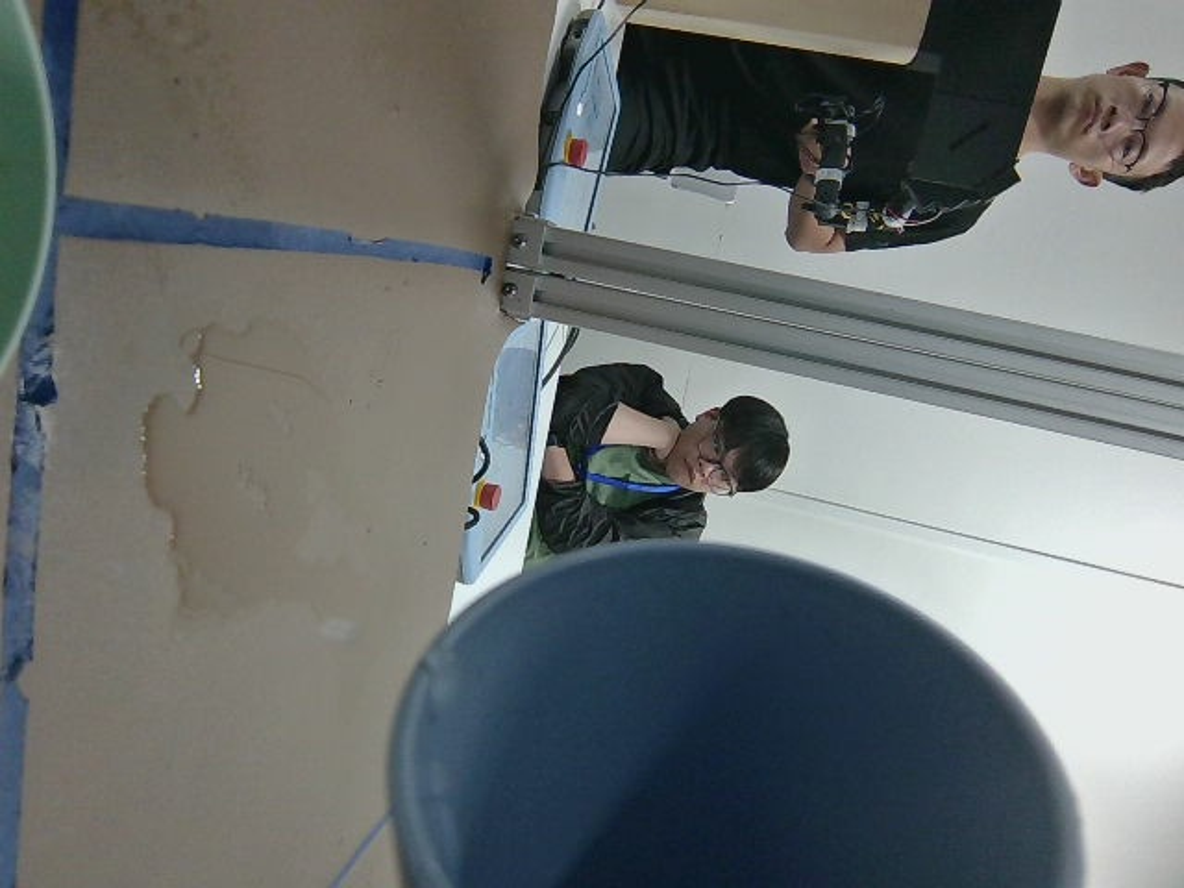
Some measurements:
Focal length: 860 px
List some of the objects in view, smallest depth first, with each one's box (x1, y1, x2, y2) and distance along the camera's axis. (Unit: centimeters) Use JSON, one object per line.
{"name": "red emergency stop button", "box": [474, 481, 501, 511], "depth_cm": 90.8}
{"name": "red emergency stop button", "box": [564, 137, 588, 168], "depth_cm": 92.6}

